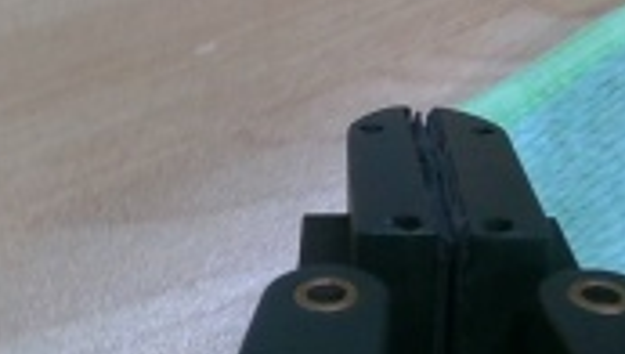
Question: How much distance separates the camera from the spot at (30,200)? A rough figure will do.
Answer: I'd estimate 12 centimeters.

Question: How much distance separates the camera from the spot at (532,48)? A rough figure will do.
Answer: I'd estimate 14 centimeters.

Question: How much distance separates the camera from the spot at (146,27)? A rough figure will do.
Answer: I'd estimate 14 centimeters.

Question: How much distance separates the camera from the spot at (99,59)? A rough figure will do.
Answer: I'd estimate 13 centimeters.

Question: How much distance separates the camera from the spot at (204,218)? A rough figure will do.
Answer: I'd estimate 12 centimeters.

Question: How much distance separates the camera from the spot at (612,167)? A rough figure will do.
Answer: I'd estimate 13 centimeters.

